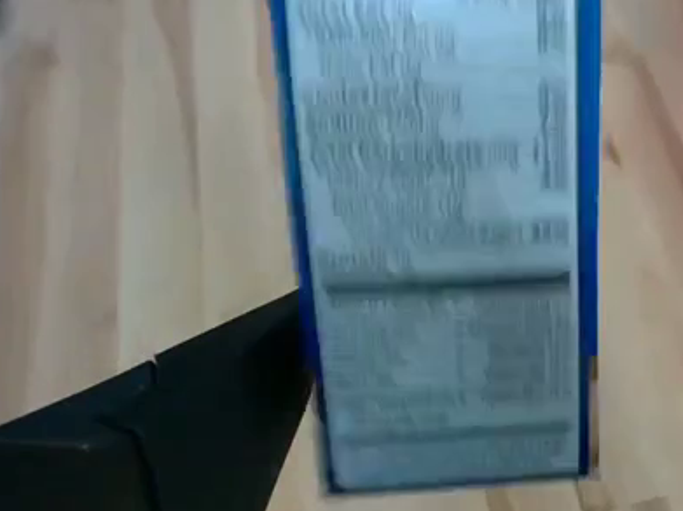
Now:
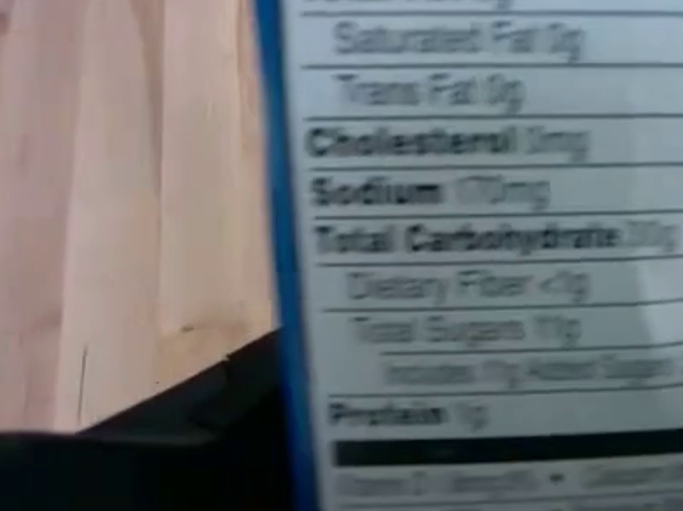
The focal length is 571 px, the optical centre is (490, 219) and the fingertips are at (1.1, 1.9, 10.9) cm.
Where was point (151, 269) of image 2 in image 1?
[194, 270]
